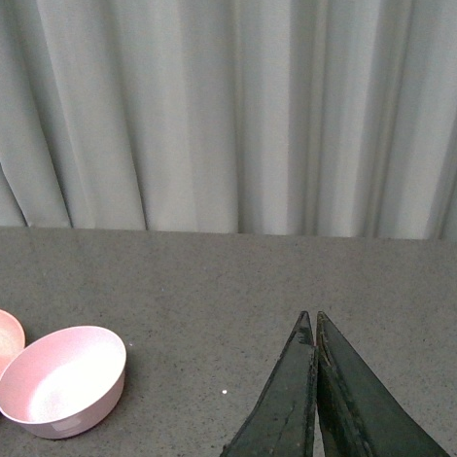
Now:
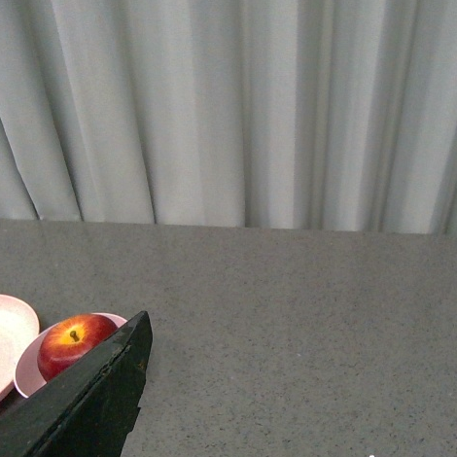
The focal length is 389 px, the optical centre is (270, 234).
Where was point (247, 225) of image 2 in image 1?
[240, 231]
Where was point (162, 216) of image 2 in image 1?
[154, 222]
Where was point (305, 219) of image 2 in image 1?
[299, 224]
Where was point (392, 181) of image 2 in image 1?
[387, 186]
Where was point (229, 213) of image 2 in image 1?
[222, 218]
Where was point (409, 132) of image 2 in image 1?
[404, 137]
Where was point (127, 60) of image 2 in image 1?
[116, 64]
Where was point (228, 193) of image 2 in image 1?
[220, 198]
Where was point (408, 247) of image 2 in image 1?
[404, 253]
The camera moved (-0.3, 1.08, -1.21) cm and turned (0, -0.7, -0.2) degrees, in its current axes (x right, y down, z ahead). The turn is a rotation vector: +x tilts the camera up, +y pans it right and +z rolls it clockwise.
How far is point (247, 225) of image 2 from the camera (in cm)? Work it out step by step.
Match in image 1: (240, 231)
Lens distortion: small
With the camera's turn undone = (240, 231) rotated by (0, 0.7, 0.2) degrees = (245, 231)
Parallax in y = 231 − 225 = 6 px, too small to triangulate
Depth by eye ≈ 77.6 cm
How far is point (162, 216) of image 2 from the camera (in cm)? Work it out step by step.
Match in image 1: (154, 222)
Lens distortion: small
With the camera's turn undone = (154, 222) rotated by (0, 0.7, 0.2) degrees = (159, 222)
Parallax in y = 222 − 216 = 6 px, too small to triangulate
Depth by eye ≈ 76.1 cm
